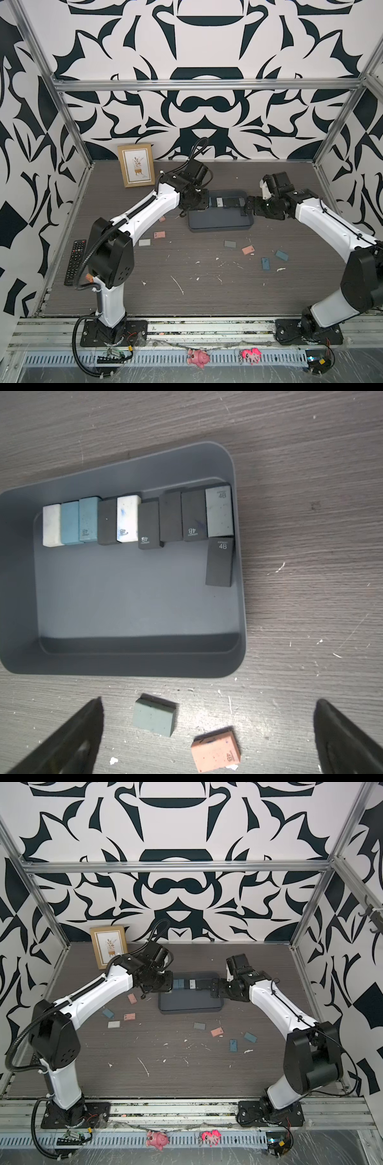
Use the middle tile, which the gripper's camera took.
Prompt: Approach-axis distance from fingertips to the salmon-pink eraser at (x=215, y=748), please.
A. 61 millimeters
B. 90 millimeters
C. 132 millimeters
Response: A.

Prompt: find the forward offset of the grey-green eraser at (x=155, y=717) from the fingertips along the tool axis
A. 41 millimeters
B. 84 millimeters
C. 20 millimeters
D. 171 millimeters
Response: B.

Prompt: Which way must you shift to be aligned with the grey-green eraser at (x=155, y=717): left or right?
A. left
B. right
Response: A.

